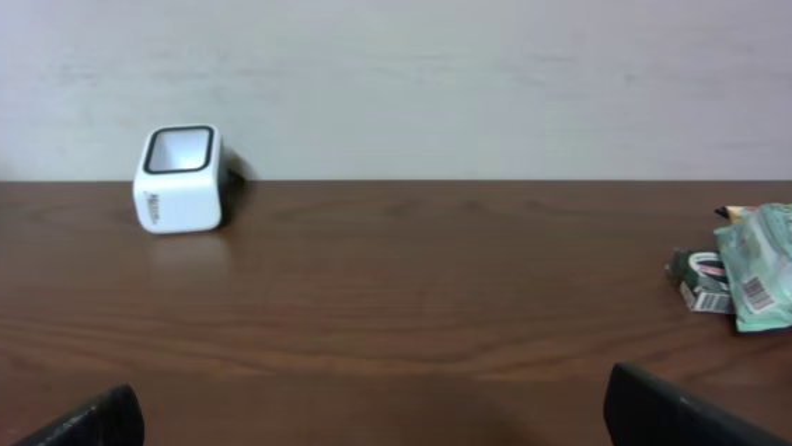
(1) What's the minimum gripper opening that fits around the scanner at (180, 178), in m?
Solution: Around 0.090 m, I'd say.
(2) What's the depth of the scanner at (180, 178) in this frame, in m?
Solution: I'd say 0.468 m.
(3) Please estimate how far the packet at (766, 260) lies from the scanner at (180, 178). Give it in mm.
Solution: My estimate is 513 mm.
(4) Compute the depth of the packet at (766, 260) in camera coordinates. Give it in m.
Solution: Somewhere near 0.336 m.
